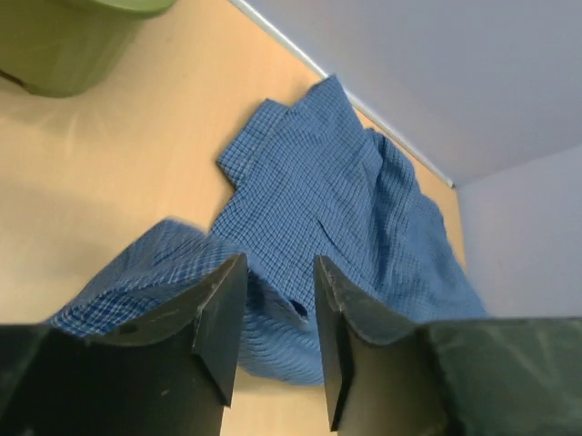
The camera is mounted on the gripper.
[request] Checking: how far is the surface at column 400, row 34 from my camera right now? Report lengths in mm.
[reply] About 644 mm
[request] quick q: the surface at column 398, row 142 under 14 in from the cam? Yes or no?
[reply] No
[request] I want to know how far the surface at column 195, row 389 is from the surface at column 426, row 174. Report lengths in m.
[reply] About 0.937 m
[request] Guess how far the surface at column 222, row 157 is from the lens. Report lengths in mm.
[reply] About 475 mm
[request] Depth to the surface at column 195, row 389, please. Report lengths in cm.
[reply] About 7.8 cm
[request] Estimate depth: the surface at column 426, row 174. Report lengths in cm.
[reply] About 92.4 cm
